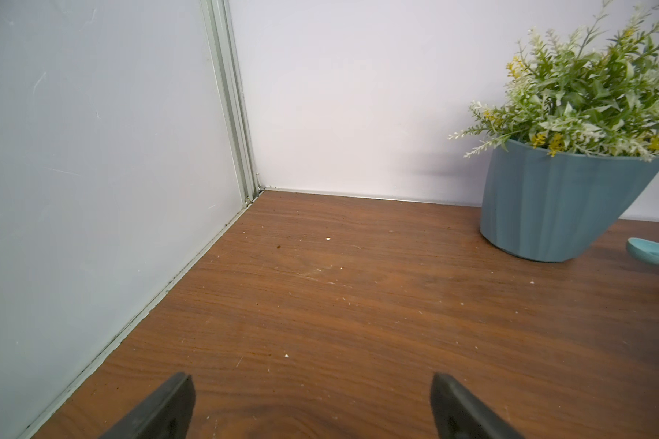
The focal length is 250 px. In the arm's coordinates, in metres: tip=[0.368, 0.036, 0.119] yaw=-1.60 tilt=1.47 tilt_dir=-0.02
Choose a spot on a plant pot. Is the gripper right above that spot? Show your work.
Plant pot: at (553, 200)
Spot straight below the gripper: below the picture
Offset right in the picture ≈ 0.248 m
Offset up in the picture ≈ 0.175 m
Picture right, in the arm's axes = (cos(yaw), sin(yaw)) = (cos(-1.60), sin(-1.60)) = (-0.029, -1.000)
Picture up, in the arm's axes = (-sin(yaw), cos(yaw)) = (1.000, -0.029)
Move = offset right × picture right + offset up × picture up = 0.248 × (-0.029, -1.000) + 0.175 × (1.000, -0.029) = (0.168, -0.253) m
Goal = tip + move = (0.368, 0.036) + (0.168, -0.253) = (0.536, -0.217) m
Distance to move = √(0.168² + (-0.253)²) = 0.304 m
Lined up (within 0.02 m)? 0.304 ≥ 0.02, so no
